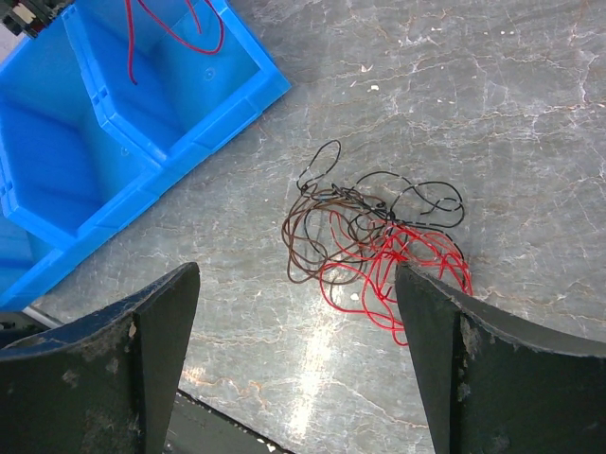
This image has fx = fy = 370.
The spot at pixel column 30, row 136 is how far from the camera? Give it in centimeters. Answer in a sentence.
The camera sees the spot at pixel column 30, row 136 at a depth of 44.5 centimeters.
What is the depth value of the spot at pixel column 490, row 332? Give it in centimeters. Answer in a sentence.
In this image, the depth of the spot at pixel column 490, row 332 is roughly 7.9 centimeters.
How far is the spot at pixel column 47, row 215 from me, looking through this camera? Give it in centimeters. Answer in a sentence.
From where the picture was taken, the spot at pixel column 47, row 215 is about 39.9 centimeters away.
